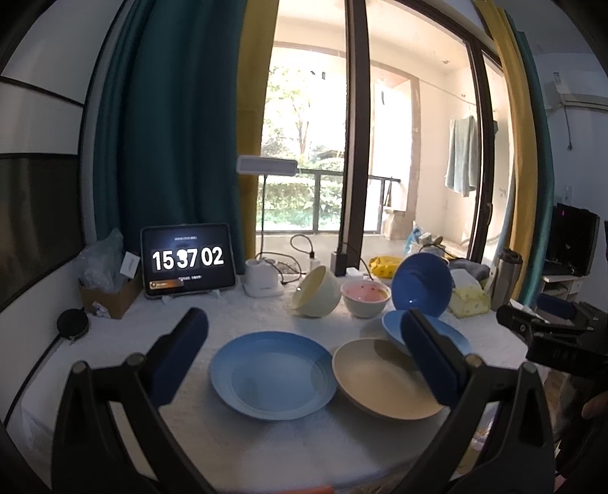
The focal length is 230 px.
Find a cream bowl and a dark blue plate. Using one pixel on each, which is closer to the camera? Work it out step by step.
Cream bowl: pixel (317, 292), depth ≈ 45.6 cm
Dark blue plate: pixel (421, 285), depth ≈ 54.8 cm
Depths: 45.6 < 54.8
Closer: cream bowl
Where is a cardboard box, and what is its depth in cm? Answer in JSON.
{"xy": [108, 292], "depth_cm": 35.8}
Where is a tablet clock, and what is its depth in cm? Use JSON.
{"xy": [188, 260], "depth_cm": 54.6}
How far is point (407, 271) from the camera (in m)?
0.554
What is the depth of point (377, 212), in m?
2.530
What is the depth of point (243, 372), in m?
0.318
